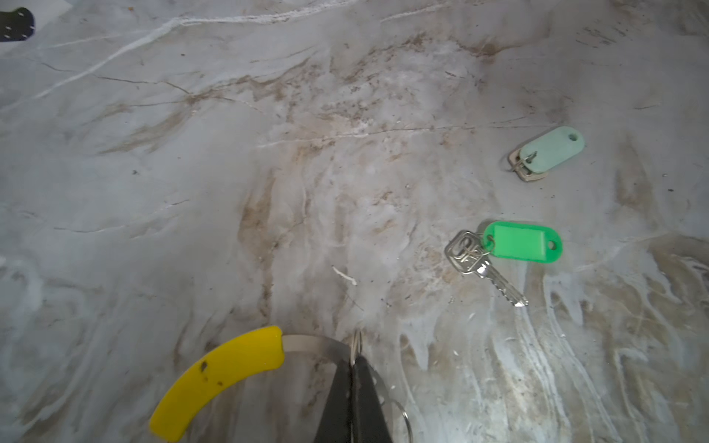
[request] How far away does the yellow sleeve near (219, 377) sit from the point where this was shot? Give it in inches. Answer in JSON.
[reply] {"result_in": 4.4}
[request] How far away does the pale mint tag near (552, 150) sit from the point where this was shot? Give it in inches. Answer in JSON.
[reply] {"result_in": 6.8}
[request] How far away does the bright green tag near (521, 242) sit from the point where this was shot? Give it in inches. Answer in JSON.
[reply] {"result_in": 6.2}
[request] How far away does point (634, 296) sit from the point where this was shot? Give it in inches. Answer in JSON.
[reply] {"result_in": 5.8}
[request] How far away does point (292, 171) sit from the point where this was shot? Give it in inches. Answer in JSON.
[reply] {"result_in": 7.3}
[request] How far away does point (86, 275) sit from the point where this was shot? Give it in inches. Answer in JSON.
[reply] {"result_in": 6.7}
